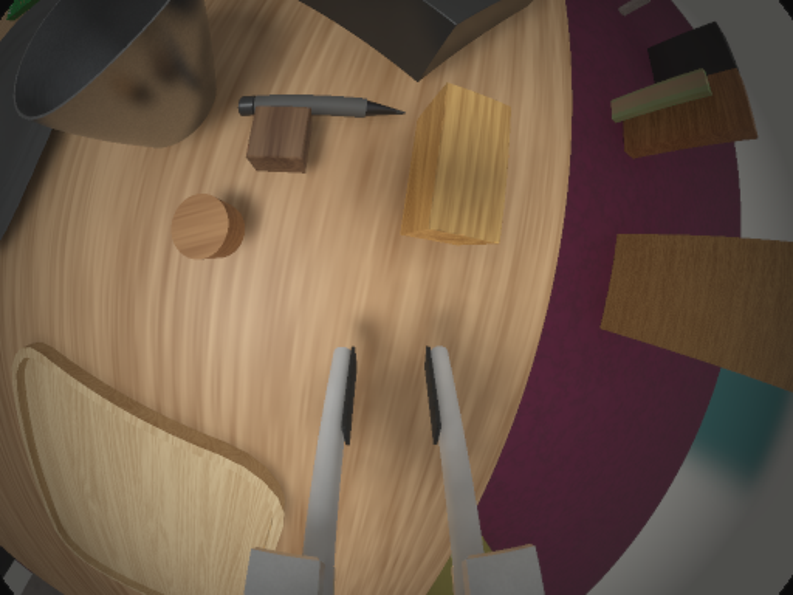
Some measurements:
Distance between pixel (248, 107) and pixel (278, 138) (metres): 0.036
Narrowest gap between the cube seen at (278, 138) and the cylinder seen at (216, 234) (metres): 0.022
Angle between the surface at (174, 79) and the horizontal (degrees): 82
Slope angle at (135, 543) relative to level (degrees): 0
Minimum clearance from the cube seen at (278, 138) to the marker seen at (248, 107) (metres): 0.005
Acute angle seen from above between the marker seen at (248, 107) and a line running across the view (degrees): 2
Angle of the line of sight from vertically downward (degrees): 16
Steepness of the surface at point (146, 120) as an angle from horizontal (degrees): 81
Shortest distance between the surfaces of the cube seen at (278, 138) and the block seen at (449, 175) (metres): 0.054
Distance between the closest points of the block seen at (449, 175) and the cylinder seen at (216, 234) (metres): 0.081
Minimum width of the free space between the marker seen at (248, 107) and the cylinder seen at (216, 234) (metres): 0.047
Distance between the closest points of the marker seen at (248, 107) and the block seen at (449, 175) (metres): 0.008
